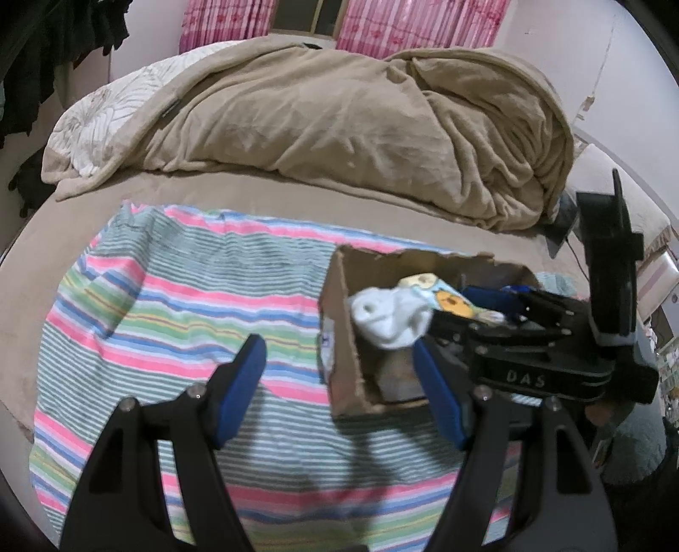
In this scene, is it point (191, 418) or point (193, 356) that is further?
point (193, 356)

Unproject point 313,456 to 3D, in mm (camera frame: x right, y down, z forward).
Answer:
(-17, 127, 149)

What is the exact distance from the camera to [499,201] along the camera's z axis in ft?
1.51

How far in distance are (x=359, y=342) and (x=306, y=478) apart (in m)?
0.10

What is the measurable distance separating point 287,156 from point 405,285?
11.35 inches

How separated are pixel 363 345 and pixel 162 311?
185mm

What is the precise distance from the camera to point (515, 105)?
13.15 inches

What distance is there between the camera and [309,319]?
0.755 ft

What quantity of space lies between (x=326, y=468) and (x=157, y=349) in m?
0.17

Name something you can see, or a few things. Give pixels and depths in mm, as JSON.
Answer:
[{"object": "beige blanket", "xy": [361, 127], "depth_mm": 367}, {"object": "striped cloth", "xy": [178, 306], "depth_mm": 215}, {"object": "torn cardboard box", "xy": [339, 339], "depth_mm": 171}, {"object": "cartoon bear", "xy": [446, 297], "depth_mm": 197}]

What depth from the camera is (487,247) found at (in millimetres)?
458

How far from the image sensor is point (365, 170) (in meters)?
0.41

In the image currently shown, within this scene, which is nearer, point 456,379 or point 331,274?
point 456,379

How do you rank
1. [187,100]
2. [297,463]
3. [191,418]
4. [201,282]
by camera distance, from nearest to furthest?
[191,418] → [297,463] → [201,282] → [187,100]

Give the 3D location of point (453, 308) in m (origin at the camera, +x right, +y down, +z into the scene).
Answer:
(0.091, 0.026, 0.188)

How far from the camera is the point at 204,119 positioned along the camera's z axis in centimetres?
32.2

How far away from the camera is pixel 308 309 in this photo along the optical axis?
0.772ft

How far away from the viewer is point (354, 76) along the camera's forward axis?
1.465ft
